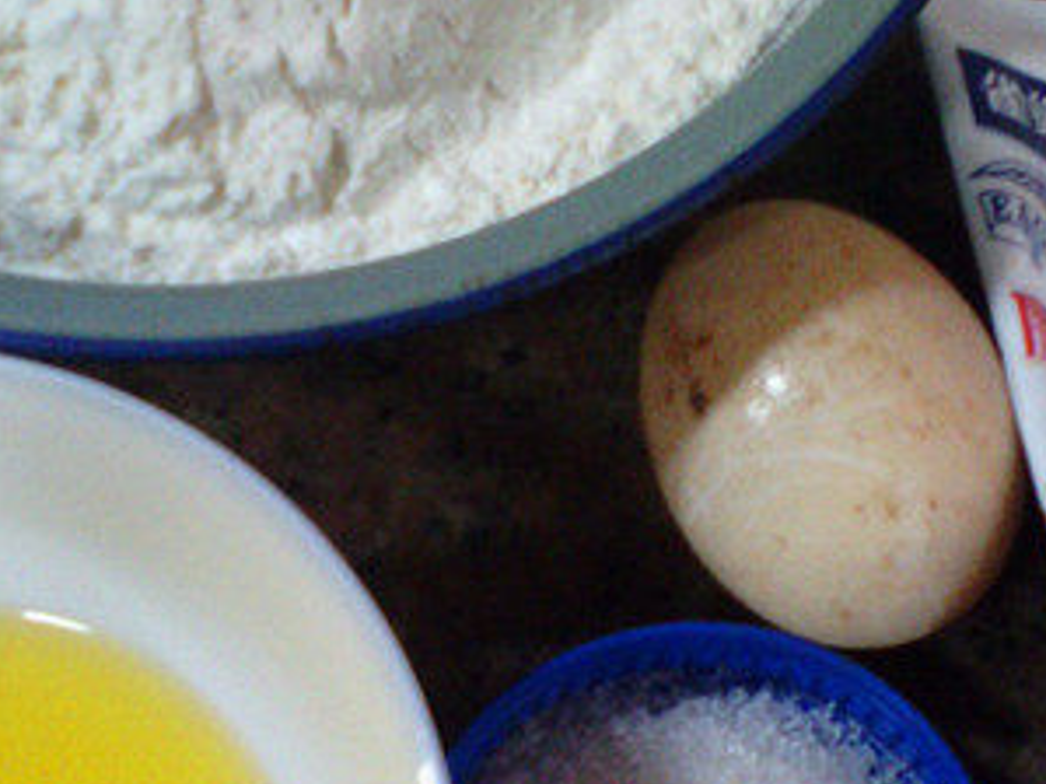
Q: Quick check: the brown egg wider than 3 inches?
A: No.
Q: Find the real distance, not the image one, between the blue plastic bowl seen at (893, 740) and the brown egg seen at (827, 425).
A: 1.8 inches.
